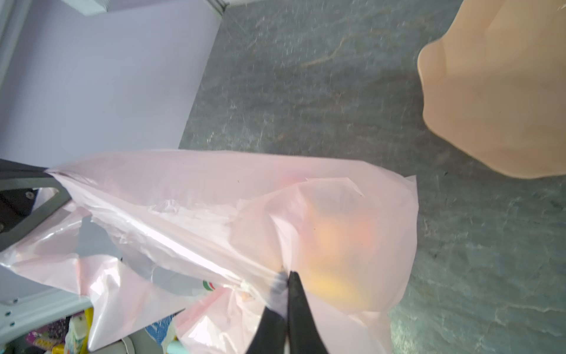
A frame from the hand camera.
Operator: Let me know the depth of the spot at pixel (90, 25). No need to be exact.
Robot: 496 mm
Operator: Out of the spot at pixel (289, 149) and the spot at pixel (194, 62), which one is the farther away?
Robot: the spot at pixel (194, 62)
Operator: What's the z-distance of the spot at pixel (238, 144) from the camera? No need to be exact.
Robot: 530 mm
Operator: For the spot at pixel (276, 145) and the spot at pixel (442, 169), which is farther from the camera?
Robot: the spot at pixel (276, 145)
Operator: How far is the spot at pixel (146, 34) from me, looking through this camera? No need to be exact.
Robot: 581 mm
